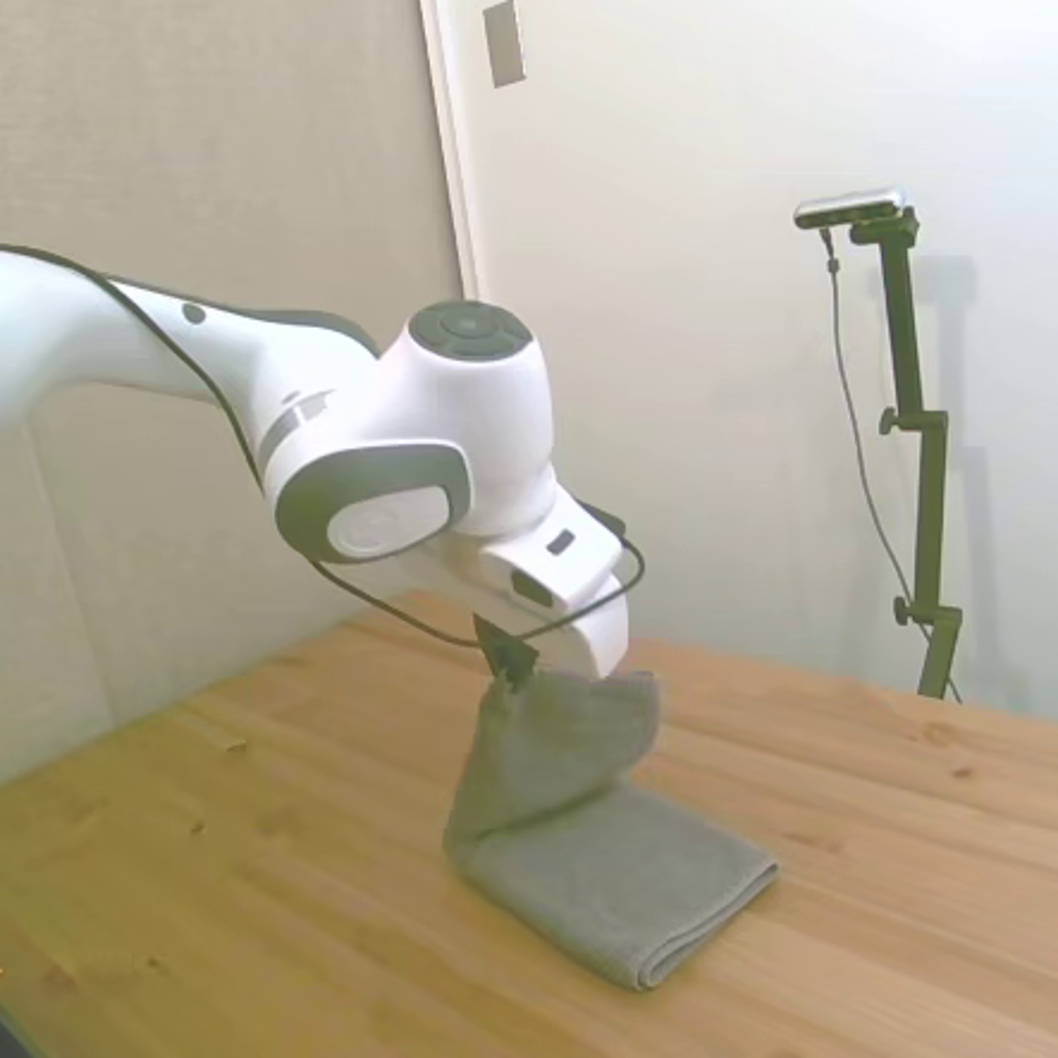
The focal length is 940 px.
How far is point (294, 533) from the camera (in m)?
0.531
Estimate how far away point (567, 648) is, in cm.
65.6
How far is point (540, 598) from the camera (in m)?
0.620
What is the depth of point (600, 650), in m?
0.634
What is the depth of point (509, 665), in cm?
74.0
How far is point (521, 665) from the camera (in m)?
0.742
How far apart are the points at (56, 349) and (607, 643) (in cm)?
37.7
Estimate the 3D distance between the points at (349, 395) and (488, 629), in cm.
26.4
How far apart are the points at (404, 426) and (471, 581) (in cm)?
19.2
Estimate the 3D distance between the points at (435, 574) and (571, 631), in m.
0.128
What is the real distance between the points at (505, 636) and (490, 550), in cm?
13.7
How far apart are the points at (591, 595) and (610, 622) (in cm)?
2.8
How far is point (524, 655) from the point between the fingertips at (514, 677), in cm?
4.7
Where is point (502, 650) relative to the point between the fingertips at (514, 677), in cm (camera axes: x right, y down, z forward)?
-0.8, -2.9, -3.9
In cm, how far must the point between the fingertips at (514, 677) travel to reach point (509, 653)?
5.2
